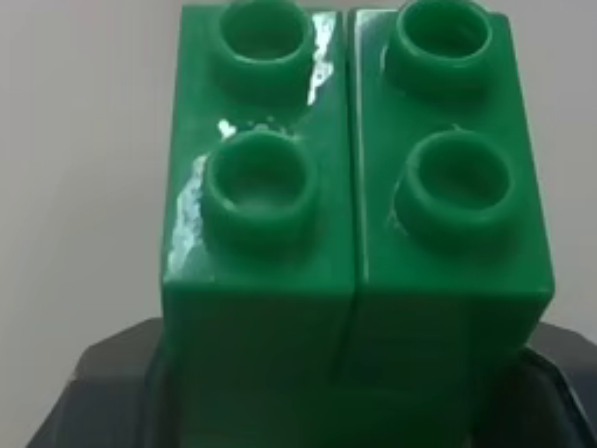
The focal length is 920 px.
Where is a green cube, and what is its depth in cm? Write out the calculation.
Position in the image: (341, 241)
Edge pixels: (164, 228), (544, 228)
Size in the image = 544 - 164 = 380 px
Physical size ≈ 3.3 cm
Distance = focal length * physical size / size in the image = 920 * 3.3 / 380 = 8.0 cm
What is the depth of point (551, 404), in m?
0.078
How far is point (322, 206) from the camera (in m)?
0.081
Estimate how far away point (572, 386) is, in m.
0.078
